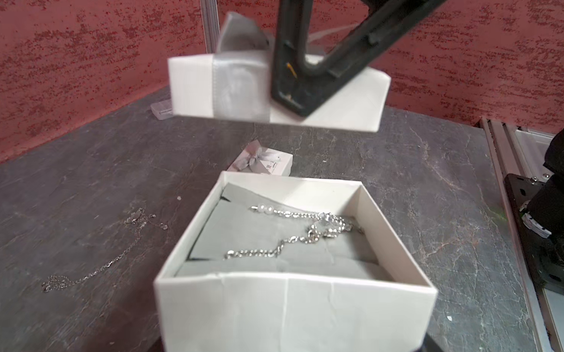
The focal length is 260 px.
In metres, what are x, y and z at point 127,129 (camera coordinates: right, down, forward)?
(-0.285, -0.080, 0.486)

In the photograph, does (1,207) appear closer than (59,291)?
No

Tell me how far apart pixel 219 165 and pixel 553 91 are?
665 mm

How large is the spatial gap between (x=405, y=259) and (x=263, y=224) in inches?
2.31

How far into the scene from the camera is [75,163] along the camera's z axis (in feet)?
1.344

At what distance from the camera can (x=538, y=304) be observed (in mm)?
267

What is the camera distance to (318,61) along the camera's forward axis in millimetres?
85

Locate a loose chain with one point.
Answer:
[107,265]

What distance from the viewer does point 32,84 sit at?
0.433 m

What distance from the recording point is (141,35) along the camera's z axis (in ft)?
1.880

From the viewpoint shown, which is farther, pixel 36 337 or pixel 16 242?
pixel 16 242

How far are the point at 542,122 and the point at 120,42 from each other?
2.947 feet

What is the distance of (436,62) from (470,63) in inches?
2.48

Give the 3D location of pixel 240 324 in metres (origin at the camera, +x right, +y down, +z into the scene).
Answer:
(-0.010, 0.036, 0.066)

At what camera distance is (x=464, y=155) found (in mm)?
464

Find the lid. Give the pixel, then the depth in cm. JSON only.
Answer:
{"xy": [197, 88], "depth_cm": 9.0}

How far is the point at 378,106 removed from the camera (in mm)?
85

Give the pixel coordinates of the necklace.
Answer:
[313, 235]

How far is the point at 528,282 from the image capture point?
0.283 metres
